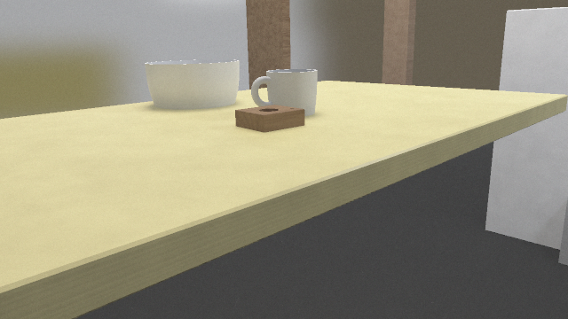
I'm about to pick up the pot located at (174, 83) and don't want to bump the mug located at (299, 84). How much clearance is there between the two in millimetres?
96mm

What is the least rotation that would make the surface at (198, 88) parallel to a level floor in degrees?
82 deg

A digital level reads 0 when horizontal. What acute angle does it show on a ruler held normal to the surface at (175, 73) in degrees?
2 deg

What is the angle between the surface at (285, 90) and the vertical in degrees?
3 deg

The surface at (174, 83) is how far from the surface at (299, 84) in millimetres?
211mm

